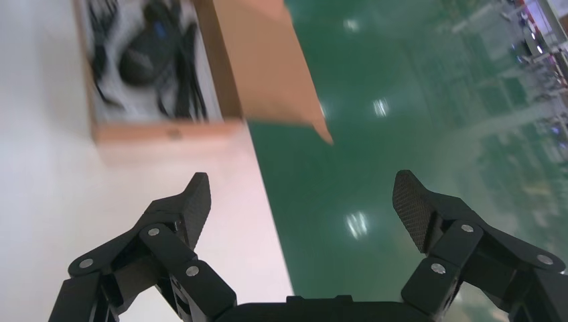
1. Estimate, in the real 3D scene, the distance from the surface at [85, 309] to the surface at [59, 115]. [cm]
33.9 cm.
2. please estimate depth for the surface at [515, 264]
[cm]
8.8 cm.
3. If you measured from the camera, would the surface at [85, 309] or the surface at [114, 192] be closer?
The surface at [85, 309].
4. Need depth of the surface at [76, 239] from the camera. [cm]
29.5 cm.
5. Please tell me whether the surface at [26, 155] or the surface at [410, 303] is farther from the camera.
The surface at [26, 155].
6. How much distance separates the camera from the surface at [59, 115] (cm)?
32.7 cm.
